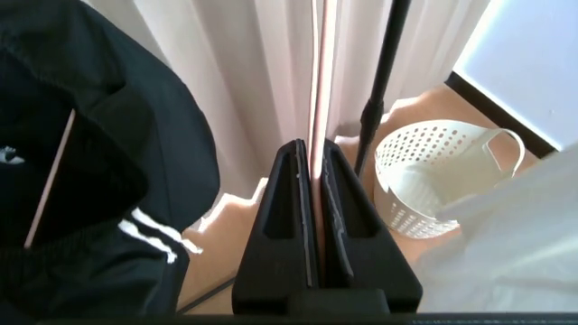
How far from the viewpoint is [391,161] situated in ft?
3.950

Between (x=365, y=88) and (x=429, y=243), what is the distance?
64.0cm

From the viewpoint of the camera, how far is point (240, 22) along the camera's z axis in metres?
0.690

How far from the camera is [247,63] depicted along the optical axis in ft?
2.594

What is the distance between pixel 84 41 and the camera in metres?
0.297

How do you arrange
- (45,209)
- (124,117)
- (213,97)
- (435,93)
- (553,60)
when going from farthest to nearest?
(435,93)
(553,60)
(213,97)
(124,117)
(45,209)

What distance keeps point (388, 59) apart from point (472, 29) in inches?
45.82

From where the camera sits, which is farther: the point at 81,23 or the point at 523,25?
the point at 523,25

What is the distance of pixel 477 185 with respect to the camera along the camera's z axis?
3.432 ft

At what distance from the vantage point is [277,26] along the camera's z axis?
780mm

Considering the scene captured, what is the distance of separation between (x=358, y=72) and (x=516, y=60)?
0.686 meters

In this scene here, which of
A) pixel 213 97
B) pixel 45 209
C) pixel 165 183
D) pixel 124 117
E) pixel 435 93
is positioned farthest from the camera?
pixel 435 93

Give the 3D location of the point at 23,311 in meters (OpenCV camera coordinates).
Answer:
(-0.224, 0.128, 0.255)

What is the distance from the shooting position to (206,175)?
50.4 centimetres

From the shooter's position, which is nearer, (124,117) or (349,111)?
(124,117)

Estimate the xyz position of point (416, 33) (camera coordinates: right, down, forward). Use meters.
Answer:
(0.466, -0.456, 1.042)

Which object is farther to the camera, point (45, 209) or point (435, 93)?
point (435, 93)

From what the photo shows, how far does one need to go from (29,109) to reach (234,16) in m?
0.508

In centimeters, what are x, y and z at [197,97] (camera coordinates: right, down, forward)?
(-22.5, -16.8, 75.9)

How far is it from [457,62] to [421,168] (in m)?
0.592

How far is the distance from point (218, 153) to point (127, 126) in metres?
0.608

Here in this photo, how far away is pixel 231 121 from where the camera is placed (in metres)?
0.943

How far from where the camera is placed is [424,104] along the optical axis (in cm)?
148.5
